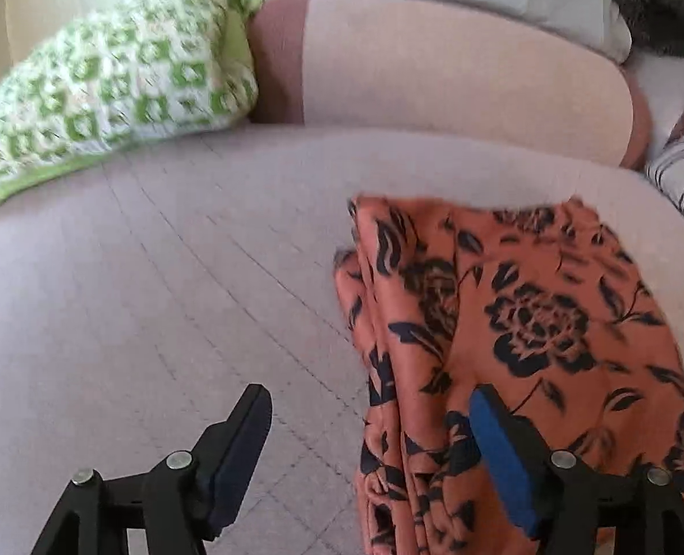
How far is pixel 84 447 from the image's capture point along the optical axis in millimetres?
140

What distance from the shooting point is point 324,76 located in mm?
446

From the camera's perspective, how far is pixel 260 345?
0.20 meters

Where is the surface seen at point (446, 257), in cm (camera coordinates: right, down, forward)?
(6.6, -1.3, 21.4)

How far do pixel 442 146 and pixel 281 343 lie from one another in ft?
1.16

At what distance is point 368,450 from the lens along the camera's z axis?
15.6cm

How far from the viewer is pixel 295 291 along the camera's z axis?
23.3cm

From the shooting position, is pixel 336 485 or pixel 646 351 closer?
pixel 336 485

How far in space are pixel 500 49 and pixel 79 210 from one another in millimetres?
625

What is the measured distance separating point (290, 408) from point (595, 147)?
2.172 ft

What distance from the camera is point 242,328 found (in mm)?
210

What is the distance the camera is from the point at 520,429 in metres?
0.08

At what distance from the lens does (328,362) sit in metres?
0.20

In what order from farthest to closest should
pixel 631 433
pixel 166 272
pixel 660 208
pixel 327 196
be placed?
pixel 660 208 > pixel 327 196 > pixel 166 272 > pixel 631 433

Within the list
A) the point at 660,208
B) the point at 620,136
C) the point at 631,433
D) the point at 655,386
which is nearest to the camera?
the point at 631,433

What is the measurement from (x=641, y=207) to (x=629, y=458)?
1.451 ft

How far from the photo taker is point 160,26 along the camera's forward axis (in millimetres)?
308

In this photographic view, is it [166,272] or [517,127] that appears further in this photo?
[517,127]

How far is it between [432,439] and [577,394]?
0.290 feet

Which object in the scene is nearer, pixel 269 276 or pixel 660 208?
pixel 269 276

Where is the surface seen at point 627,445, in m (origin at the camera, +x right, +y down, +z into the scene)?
(0.151, 0.090, 0.125)

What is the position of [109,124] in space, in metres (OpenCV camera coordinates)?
(-0.274, -0.179, 0.316)

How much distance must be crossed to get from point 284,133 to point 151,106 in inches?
7.11
